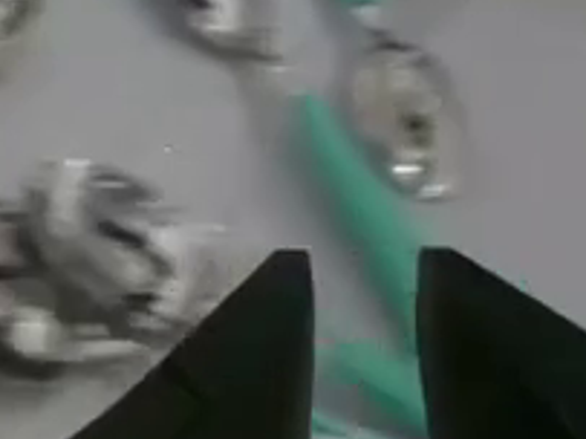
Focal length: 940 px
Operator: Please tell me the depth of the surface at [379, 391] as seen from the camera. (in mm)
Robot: Approximately 240 millimetres.
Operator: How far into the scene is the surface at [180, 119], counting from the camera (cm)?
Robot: Approximately 28.2 centimetres.
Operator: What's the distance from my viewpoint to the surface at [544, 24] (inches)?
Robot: Approximately 16.3 inches.
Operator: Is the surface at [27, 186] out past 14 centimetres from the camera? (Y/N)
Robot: Y.
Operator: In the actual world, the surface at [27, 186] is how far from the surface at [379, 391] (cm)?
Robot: Approximately 10.1 centimetres.
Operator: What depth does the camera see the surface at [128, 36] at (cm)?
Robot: Approximately 29.4 centimetres.
